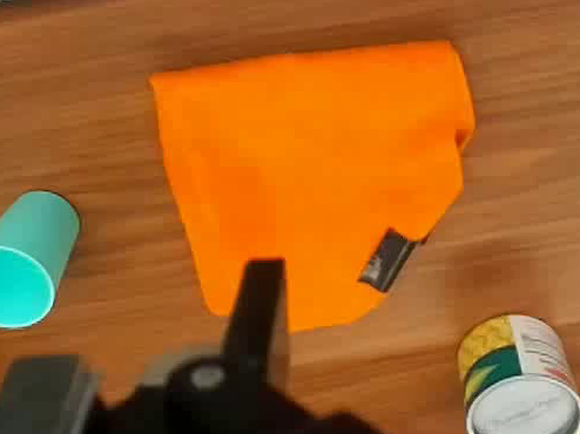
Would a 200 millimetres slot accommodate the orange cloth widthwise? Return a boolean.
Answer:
true
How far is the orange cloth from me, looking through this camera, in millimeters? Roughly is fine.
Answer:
461 millimetres
